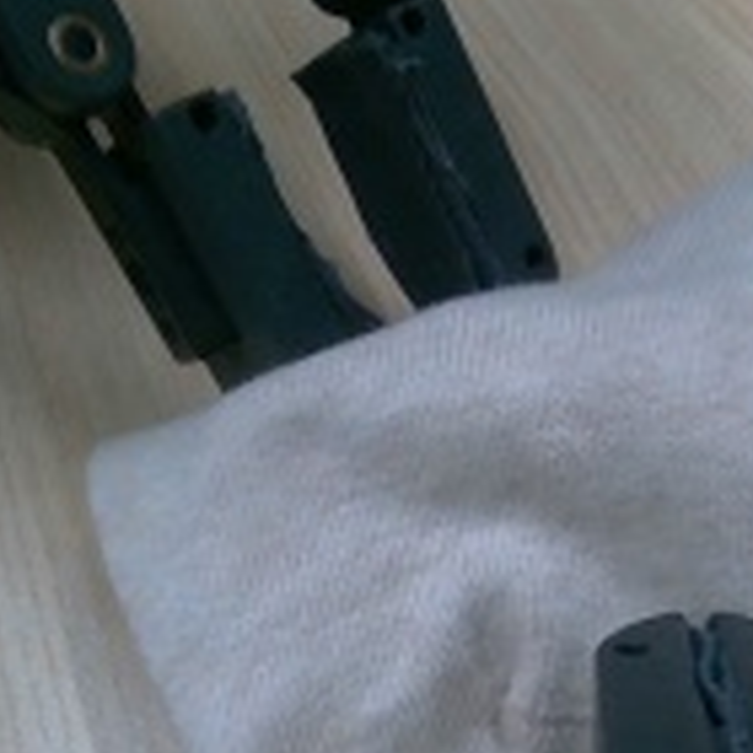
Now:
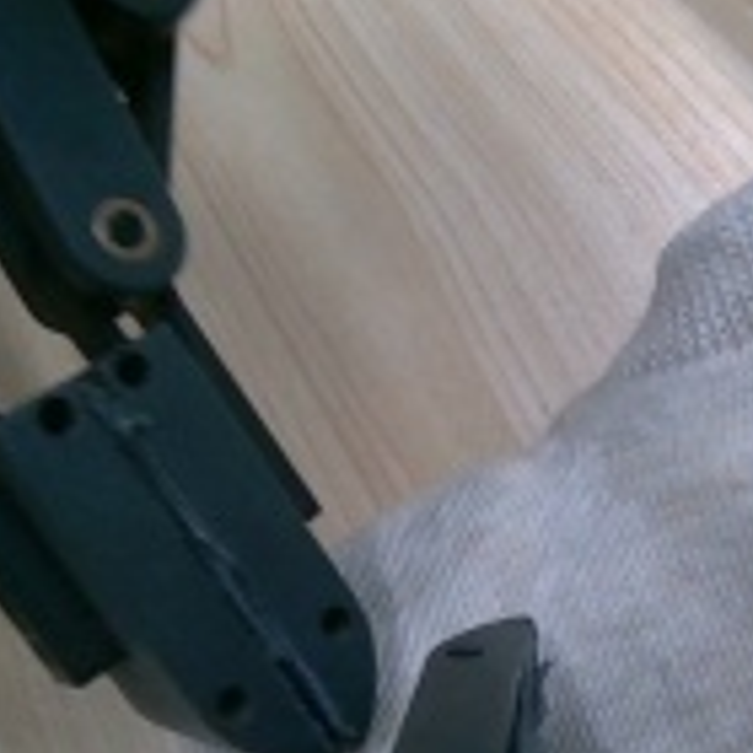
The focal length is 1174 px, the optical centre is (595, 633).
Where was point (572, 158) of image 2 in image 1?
[678, 83]
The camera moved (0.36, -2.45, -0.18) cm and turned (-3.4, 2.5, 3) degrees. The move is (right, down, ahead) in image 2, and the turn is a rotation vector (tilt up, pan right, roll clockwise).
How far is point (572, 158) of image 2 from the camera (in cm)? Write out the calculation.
Same point in image 1: (678, 83)
Lens distortion: small
Corrected for the turn = (678, 83) rotated by (3.4, -2.5, -3) degrees = (597, -6)
Disparity in y = -6 - 158 = -164 px
Pixels from centre = -6 - 633 = -639 px
Depth = (focal length * move down - pixels from centre * move ahead) / disparity = (1174 * (-2.45) - (-639) * (-0.18)) / (-164) = (-2876.3 - 115.02) / (-164) = -2991.32 / (-164) = 18.2 cm
